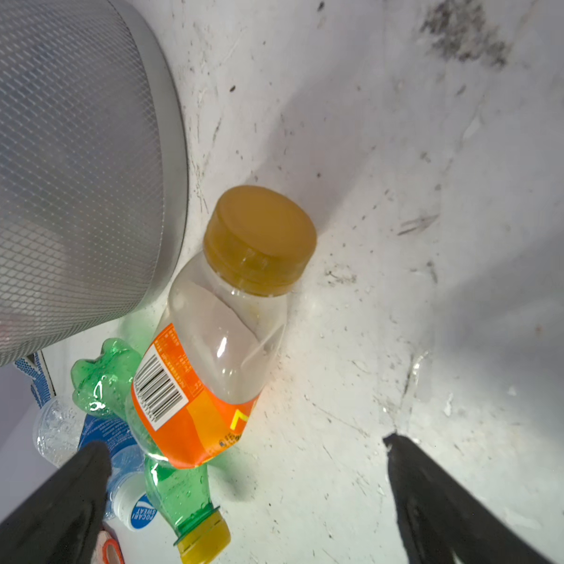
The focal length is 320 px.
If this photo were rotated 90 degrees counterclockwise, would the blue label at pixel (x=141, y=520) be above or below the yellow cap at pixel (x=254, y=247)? below
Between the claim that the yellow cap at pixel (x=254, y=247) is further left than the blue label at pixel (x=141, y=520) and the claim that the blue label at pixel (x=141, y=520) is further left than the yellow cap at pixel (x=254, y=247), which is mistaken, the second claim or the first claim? the first claim
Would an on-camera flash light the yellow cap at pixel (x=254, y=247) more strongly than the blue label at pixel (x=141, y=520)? yes
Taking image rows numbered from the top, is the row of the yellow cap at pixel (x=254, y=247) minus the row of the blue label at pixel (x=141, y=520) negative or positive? negative
